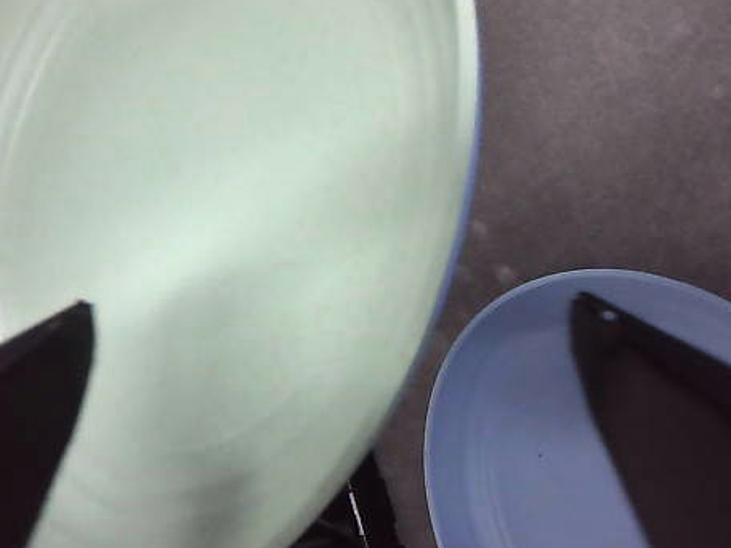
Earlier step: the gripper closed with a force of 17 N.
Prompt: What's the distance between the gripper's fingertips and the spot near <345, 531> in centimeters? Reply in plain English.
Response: My estimate: 31.7 cm.

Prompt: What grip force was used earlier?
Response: 17 N

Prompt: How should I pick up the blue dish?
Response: Grip it by the rim with one finger on each side of the edge, and keep it level as you lift.

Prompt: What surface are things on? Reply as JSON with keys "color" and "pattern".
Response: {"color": "dark grey", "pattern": "mottled"}

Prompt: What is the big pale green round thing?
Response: A plate or shallow dish

